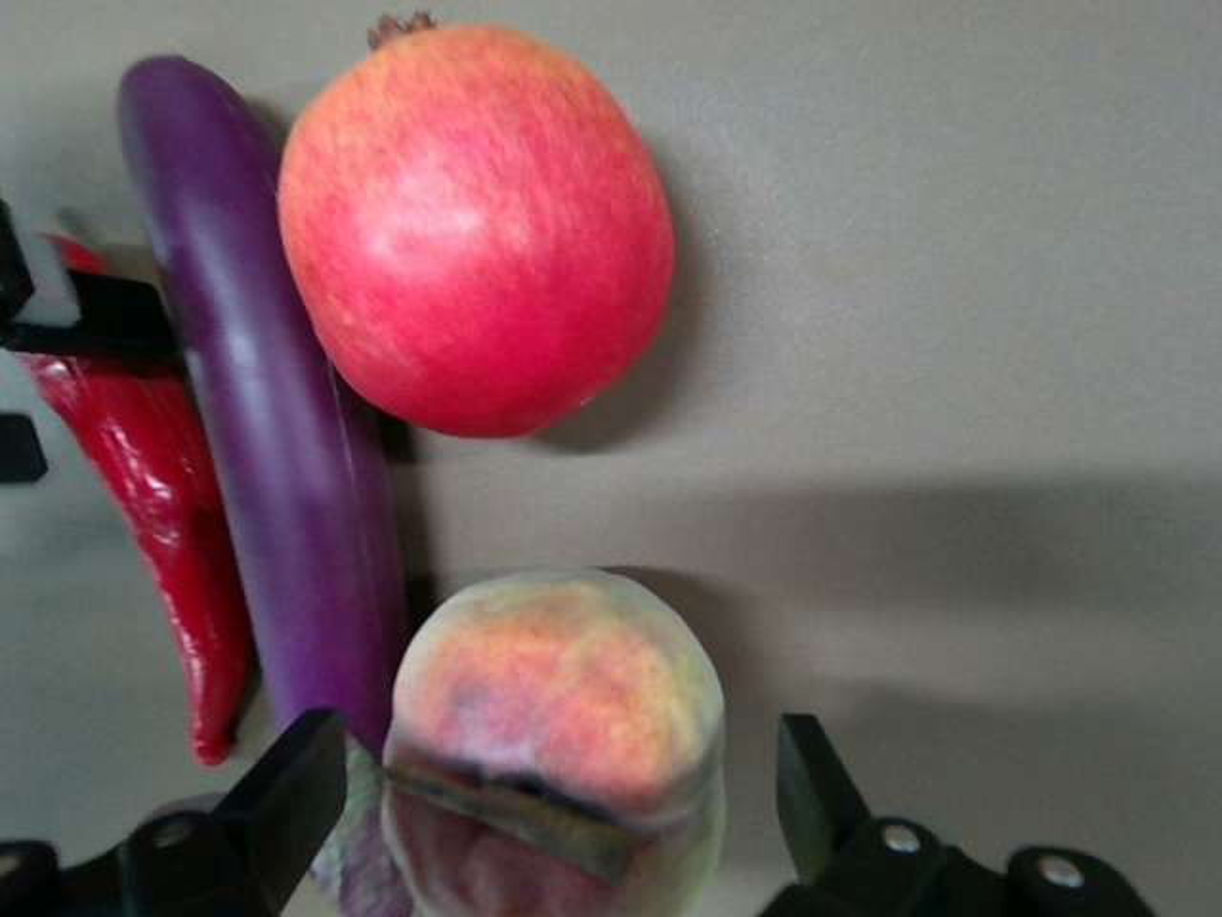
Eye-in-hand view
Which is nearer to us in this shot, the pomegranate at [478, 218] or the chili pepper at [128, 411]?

pomegranate

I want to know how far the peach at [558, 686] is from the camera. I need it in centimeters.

13.6

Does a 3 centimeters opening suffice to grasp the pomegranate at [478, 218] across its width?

No.

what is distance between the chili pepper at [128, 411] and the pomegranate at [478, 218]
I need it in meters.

0.133

